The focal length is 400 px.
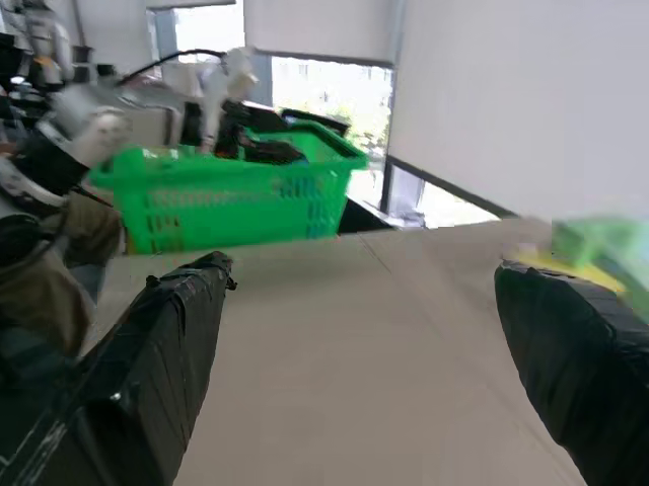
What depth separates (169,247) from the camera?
62.5 cm

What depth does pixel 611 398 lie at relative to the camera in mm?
62

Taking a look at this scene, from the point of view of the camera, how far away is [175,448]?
0.070 metres

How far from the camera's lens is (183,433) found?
74mm

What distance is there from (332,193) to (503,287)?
601 mm

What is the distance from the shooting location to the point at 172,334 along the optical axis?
67 mm

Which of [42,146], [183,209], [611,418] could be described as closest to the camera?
[611,418]

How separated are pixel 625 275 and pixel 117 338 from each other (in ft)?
1.716

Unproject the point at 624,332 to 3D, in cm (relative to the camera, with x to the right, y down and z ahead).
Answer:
(4.9, 1.4, 6.3)

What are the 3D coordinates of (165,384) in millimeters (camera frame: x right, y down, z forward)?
(-25, 23, 65)

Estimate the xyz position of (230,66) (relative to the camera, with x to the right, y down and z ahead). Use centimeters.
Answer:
(-8.8, -17.6, 39.1)

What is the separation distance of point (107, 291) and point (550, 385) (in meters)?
0.648

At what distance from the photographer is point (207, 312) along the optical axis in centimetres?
8.5

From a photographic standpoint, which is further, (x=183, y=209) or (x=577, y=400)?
(x=183, y=209)

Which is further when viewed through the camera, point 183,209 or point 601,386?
point 183,209

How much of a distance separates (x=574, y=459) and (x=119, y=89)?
1.398 ft

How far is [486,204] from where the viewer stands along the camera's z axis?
101.9 centimetres

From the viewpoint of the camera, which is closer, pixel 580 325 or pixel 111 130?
pixel 580 325

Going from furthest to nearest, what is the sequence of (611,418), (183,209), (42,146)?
(183,209) → (42,146) → (611,418)

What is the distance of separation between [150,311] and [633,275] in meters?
0.513

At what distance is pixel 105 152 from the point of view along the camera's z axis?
0.380 m

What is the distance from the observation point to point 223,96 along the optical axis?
0.402 metres

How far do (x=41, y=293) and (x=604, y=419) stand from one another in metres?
0.714
